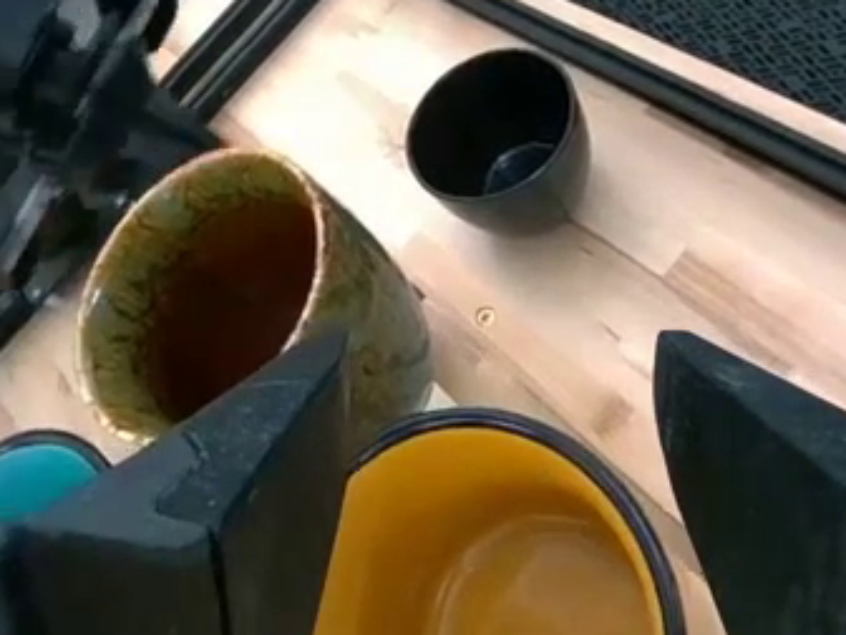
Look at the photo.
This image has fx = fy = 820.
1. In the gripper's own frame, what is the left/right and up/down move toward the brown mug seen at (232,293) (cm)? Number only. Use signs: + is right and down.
[-8.5, +7.8]
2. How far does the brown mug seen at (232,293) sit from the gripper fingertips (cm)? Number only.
21.7
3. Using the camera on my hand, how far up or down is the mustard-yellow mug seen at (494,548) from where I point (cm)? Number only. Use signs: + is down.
+13.8
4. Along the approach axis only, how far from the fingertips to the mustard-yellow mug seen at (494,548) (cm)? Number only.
11.7
